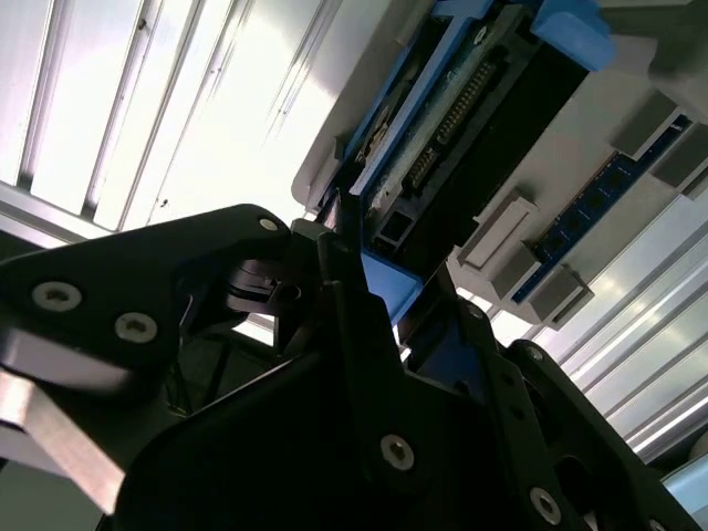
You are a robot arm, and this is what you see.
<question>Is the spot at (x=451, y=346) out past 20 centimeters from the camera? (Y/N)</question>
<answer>N.</answer>
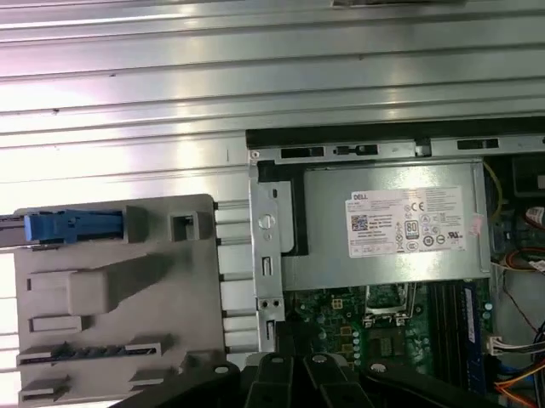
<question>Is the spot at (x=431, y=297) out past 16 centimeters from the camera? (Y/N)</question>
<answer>Y.</answer>
